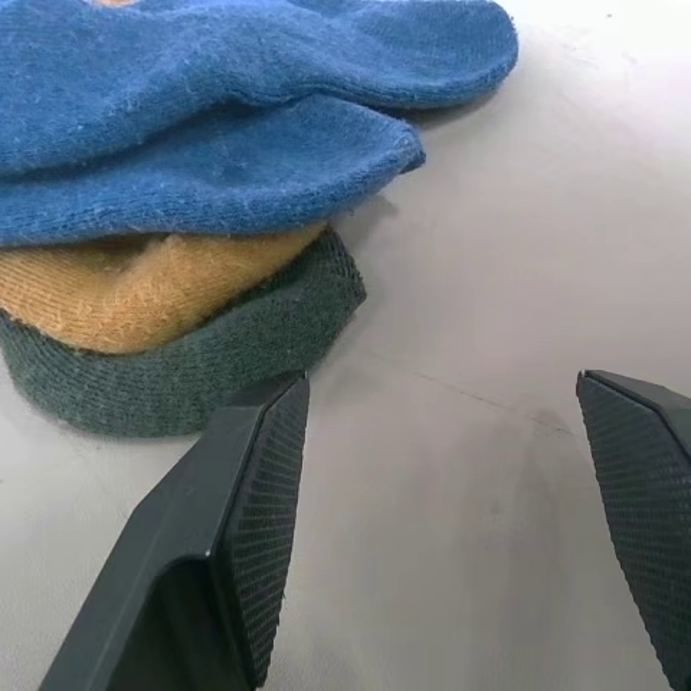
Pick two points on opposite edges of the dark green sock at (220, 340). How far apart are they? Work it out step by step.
Physical size ≈ 6.8 cm
Endpoints: (20, 390), (355, 308)
Apparent size = sqrt((355 - 20)^2 + (390 - 308)^2) = 345 px
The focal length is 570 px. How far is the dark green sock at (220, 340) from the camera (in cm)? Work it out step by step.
Distance from the camera = focal length * physical size / apparent size = 570 * 6.8 / 345 = 11.2 cm
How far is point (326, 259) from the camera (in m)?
0.122
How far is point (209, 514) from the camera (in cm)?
6.3
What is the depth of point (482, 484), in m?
0.102
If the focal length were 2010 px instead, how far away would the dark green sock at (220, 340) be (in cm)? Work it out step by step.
Distance from the camera = focal length * physical size / apparent size = 2010 * 6.8 / 345 = 39.6 cm
